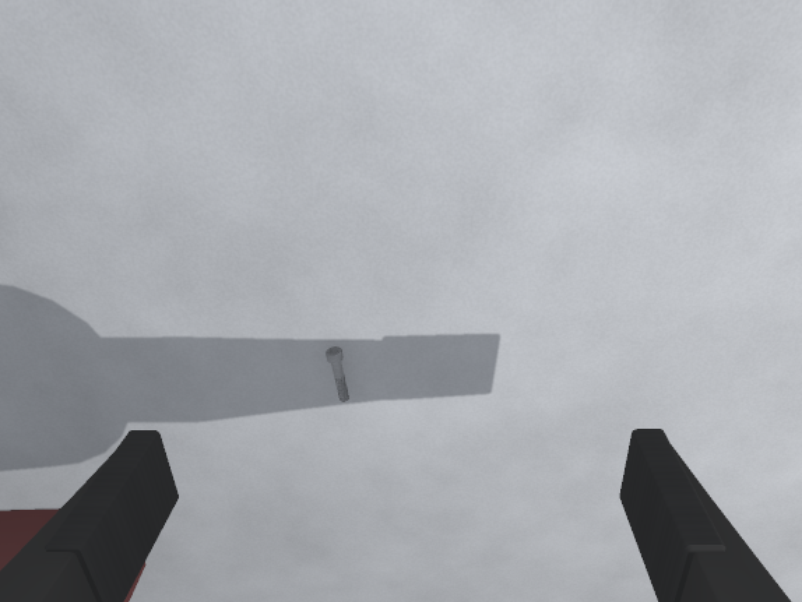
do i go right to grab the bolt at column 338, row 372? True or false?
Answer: False.
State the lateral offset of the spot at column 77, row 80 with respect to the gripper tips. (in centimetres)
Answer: It comes to 6.8 centimeters to the left.
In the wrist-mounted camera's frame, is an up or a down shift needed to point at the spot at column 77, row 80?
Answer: Up, toward the spot at column 77, row 80.
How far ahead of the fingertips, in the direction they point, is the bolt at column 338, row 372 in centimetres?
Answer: Approximately 3.7 centimeters.
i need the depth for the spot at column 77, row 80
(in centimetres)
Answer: About 11.9 centimeters.
